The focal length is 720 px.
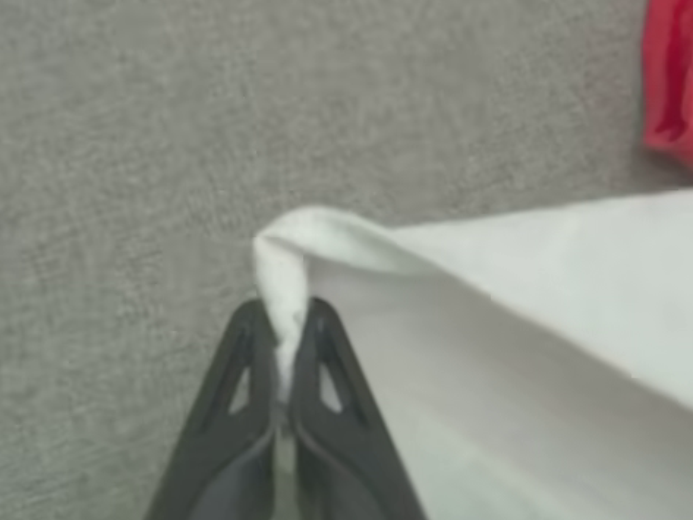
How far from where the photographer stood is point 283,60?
150 millimetres

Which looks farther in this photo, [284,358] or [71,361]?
[71,361]

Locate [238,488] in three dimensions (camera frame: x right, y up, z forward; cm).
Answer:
(-1.1, -2.4, 7.4)

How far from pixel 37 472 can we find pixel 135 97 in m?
0.08

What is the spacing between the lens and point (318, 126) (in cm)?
14.5

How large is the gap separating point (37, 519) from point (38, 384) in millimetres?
24

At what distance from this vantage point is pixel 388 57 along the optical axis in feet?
0.50

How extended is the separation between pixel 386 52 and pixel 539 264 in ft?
0.21

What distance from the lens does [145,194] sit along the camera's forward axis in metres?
0.14

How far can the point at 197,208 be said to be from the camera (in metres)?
0.14

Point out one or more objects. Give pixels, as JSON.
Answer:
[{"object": "white sleeve", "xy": [639, 325]}]

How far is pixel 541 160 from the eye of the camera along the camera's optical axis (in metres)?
0.14

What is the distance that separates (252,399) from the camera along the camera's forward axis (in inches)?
3.34

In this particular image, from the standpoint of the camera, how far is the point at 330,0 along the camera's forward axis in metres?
0.16

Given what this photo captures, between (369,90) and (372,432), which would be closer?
(372,432)

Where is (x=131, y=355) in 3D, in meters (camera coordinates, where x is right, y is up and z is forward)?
(-0.040, -0.018, 0.128)
